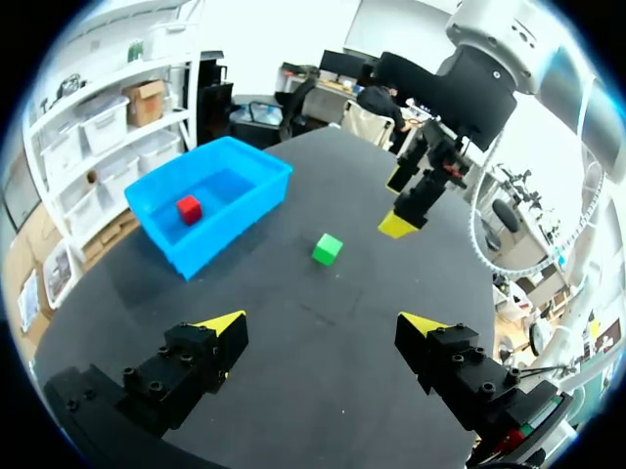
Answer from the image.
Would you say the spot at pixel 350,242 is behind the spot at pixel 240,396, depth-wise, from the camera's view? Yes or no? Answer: Yes.
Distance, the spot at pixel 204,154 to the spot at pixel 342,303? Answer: Somewhere around 13.4 in.
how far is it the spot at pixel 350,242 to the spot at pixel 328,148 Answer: They're about 14.2 in apart.
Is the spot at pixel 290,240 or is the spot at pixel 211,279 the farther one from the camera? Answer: The spot at pixel 290,240 lies farther out.
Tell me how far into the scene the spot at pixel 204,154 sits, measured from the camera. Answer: Its depth is about 12.1 in.
